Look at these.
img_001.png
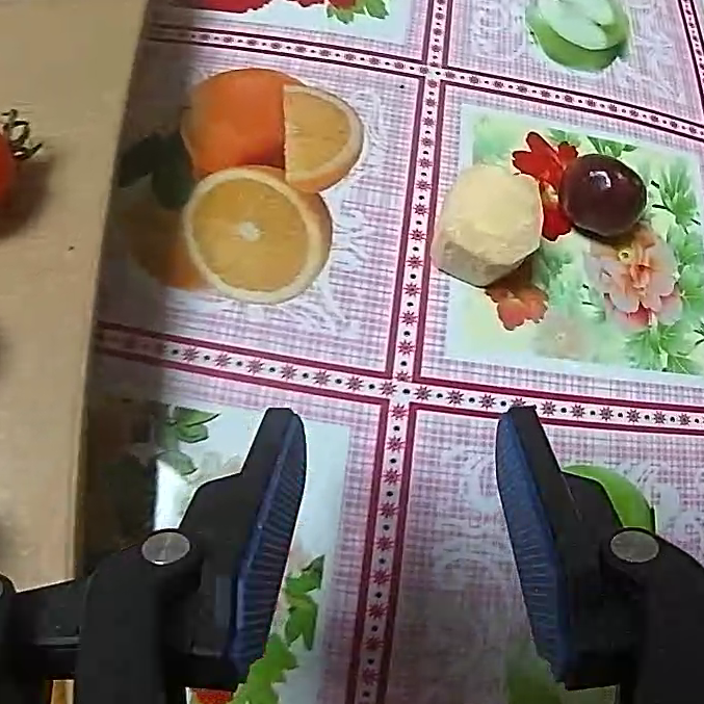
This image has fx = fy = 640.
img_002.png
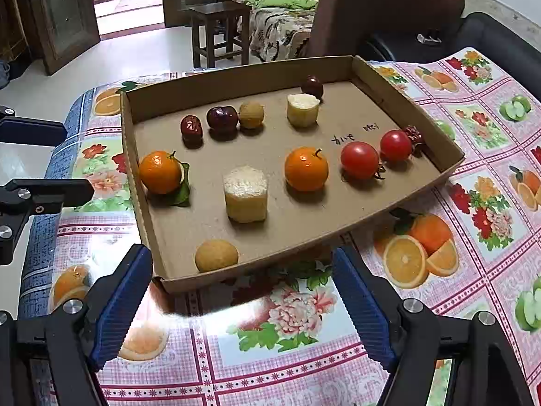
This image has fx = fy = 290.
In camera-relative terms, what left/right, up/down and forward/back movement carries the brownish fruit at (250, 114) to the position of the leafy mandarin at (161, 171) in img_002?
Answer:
left: 6.8cm, down: 5.4cm, back: 6.1cm
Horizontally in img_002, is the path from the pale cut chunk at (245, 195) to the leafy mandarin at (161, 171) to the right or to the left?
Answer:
left
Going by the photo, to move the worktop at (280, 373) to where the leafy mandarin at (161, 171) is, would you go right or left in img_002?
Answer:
left
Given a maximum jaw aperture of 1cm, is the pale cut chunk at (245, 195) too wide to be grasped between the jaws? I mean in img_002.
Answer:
yes
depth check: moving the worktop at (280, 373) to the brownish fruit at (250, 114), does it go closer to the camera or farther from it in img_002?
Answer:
farther
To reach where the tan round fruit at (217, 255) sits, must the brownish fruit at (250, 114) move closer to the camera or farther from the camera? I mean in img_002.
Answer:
closer
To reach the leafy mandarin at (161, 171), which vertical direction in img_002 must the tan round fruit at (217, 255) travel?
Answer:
up
